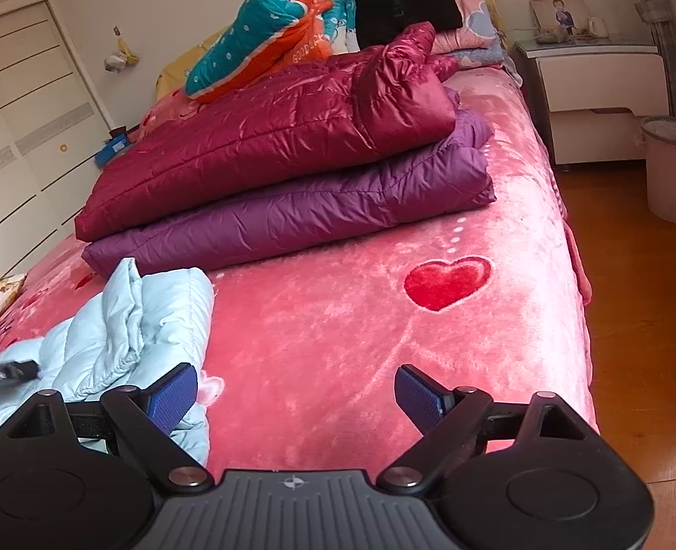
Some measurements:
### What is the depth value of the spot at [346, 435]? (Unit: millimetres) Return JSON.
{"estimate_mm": 181}

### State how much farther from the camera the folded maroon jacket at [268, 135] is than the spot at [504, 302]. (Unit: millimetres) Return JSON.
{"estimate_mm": 70}

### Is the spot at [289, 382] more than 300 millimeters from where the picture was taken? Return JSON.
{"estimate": false}

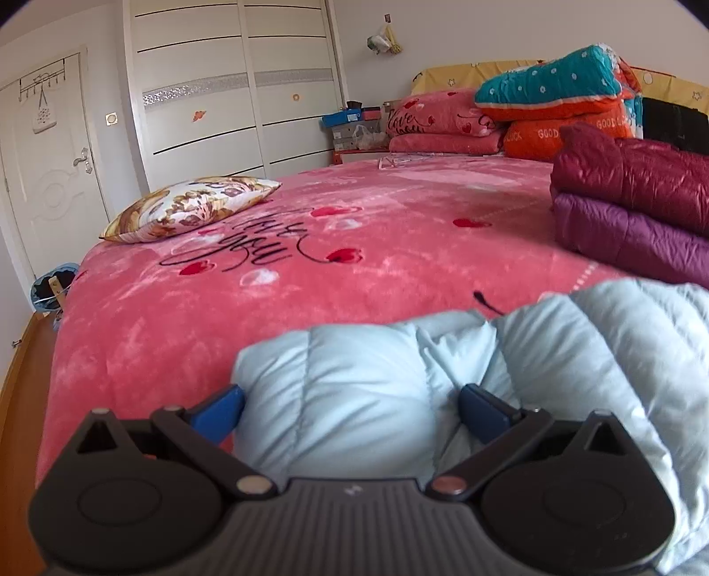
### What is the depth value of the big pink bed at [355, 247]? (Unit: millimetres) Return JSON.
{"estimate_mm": 386}

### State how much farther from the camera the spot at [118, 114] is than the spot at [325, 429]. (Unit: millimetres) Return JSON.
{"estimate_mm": 1282}

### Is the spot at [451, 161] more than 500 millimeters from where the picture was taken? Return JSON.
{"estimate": true}

